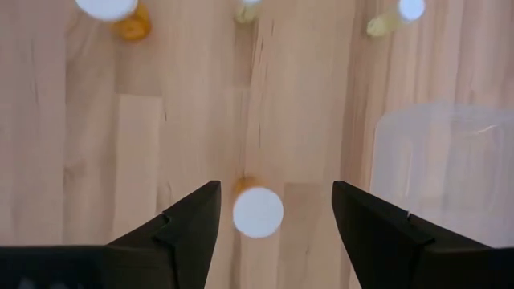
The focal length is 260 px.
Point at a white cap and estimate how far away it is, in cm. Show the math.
Location: (258, 211)
Endpoints: (258, 187), (258, 238)
Apparent span = 238 - 187 = 51 px
Physical span: about 4.5 cm
Depth = focal length * physical span / apparent span = 260 * 4.5 / 51 = 22.9 cm
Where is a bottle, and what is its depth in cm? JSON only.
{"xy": [122, 12], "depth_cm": 20.0}
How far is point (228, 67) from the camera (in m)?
0.279
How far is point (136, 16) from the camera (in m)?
0.230
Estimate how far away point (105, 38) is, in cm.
25.9
